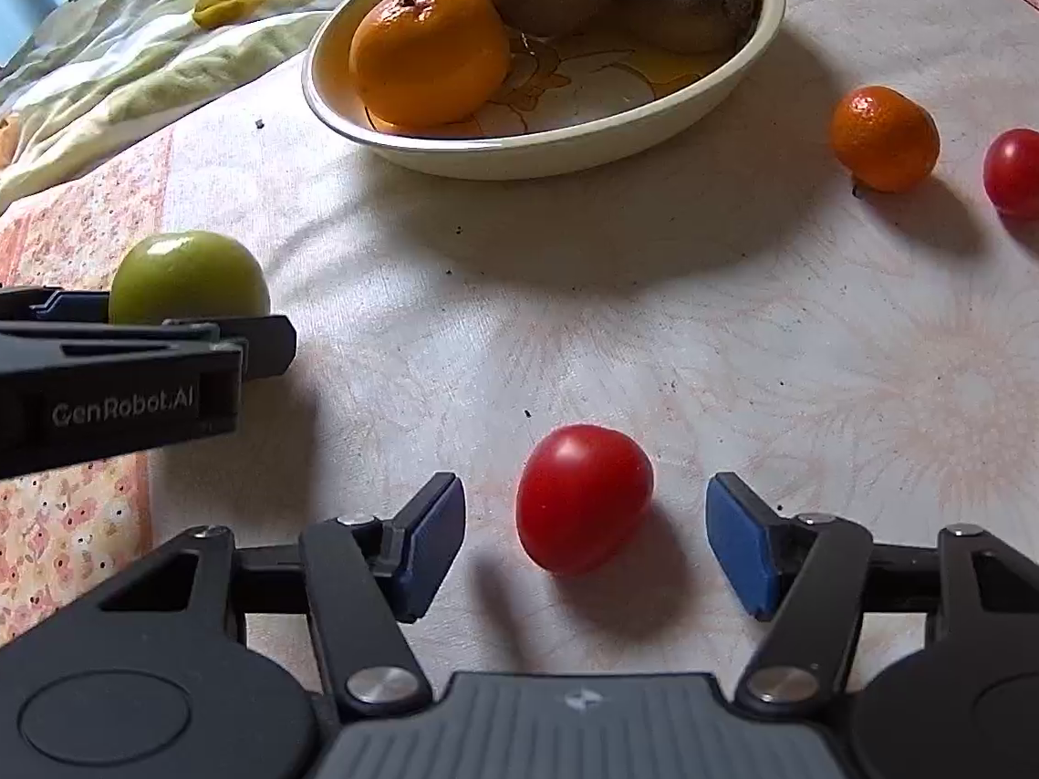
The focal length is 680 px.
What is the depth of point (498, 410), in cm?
18.8
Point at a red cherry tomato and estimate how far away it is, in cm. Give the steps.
Position in the image: (582, 500)
Edges: (525, 466), (633, 530)
Size in pixels = √((633 - 525)² + (530 - 466)²) = 126 px
Real size ≈ 2.6 cm
Depth = focal length · real size / size in pixels = 680 · 2.6 / 126 = 14.0 cm
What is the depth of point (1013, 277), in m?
0.19
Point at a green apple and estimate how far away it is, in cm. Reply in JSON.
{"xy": [187, 274], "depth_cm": 17.6}
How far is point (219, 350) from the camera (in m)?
0.13
